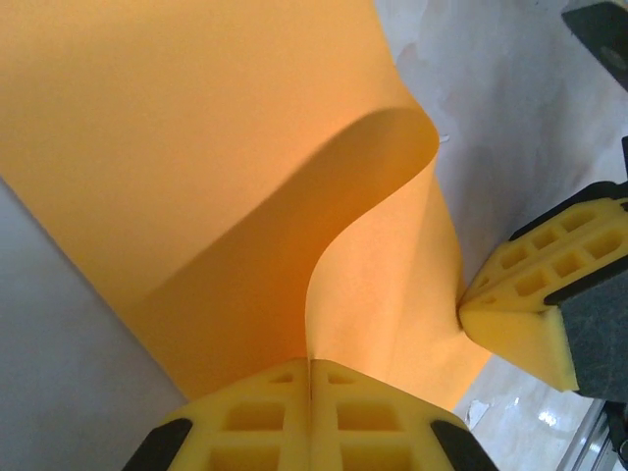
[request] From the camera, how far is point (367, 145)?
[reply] It's 0.111 m away.
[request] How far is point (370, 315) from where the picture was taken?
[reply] It's roughly 0.114 m from the lens.
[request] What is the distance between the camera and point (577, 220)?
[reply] Looks like 0.135 m.
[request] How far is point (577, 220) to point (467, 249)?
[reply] Roughly 0.038 m.
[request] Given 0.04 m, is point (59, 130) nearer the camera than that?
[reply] no
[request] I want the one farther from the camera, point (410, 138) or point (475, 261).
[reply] Point (475, 261) is deeper.
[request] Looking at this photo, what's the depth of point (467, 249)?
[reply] About 0.146 m from the camera.
